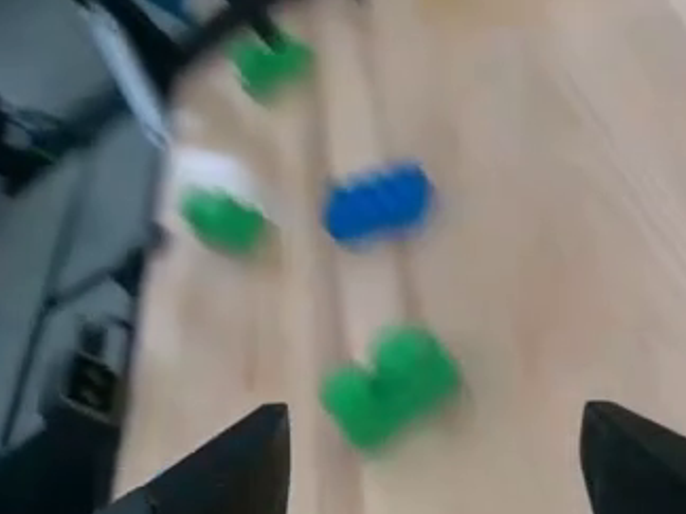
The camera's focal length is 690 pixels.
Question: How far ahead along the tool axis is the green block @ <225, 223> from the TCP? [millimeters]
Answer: 370 mm

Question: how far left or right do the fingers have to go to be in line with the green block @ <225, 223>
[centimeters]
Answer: 10.9 cm to the left

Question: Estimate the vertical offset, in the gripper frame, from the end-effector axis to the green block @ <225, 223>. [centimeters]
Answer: 5.2 cm down

